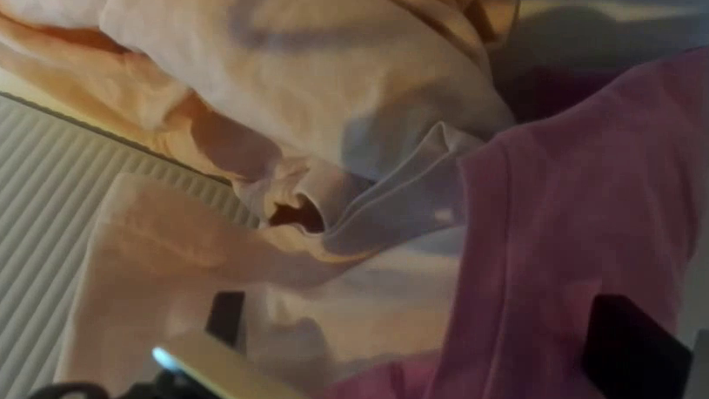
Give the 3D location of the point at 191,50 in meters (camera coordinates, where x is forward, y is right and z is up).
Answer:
(0.175, -0.045, 0.041)

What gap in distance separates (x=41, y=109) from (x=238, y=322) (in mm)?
217

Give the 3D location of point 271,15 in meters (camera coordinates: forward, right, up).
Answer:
(0.169, -0.022, 0.049)

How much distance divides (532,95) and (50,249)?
0.20 metres

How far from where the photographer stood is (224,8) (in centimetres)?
16.9

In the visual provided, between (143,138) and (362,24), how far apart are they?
14.7 centimetres

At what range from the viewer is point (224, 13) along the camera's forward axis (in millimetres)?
169

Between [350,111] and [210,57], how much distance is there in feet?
0.14

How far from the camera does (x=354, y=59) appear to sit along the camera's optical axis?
0.17 metres

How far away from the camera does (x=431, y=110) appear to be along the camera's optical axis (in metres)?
0.17

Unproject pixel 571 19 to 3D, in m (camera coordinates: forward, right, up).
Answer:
(0.206, 0.066, 0.055)

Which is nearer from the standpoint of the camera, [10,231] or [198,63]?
[198,63]

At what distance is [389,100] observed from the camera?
168 mm

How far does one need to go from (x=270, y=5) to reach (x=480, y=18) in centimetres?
6.3

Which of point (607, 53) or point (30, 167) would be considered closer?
point (607, 53)

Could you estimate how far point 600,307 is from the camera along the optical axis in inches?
6.13

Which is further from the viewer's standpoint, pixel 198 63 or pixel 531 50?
pixel 531 50

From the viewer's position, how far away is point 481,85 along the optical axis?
0.587 ft

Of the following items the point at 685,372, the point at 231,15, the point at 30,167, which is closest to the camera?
the point at 685,372

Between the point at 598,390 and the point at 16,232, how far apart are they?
0.22m

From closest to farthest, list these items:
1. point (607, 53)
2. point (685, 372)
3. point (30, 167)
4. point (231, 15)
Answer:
1. point (685, 372)
2. point (231, 15)
3. point (607, 53)
4. point (30, 167)

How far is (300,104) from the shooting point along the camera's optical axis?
173mm

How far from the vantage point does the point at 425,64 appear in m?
0.17
